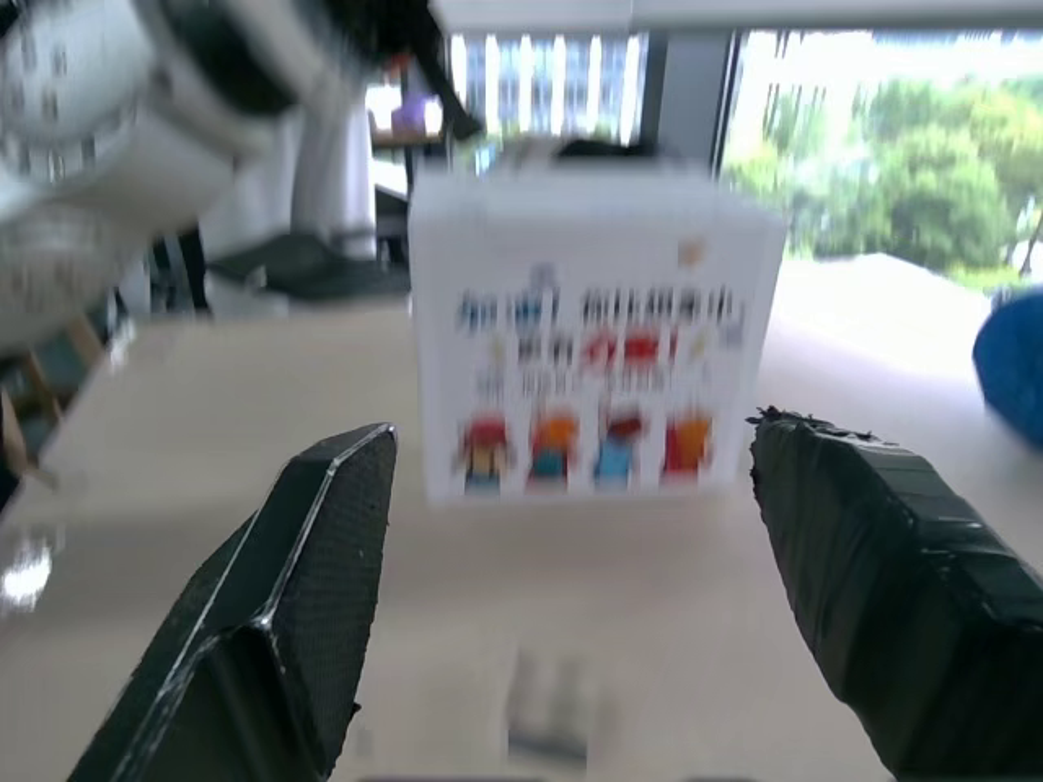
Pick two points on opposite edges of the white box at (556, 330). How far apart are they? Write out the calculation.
Physical size ≈ 14.5 cm
Edges: (418, 334), (765, 326)
Apparent size = √((765 - 418)² + (334 - 326)²) = 347 px
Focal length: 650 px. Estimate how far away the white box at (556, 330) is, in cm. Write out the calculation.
Depth = focal length × physical size / apparent size = 650 × 14.5 / 347 = 27.2 cm
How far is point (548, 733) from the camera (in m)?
0.19
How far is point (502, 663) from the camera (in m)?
0.21
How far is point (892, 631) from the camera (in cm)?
6.8
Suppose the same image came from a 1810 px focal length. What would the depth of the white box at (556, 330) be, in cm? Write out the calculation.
Depth = focal length × physical size / apparent size = 1810 × 14.5 / 347 = 75.6 cm
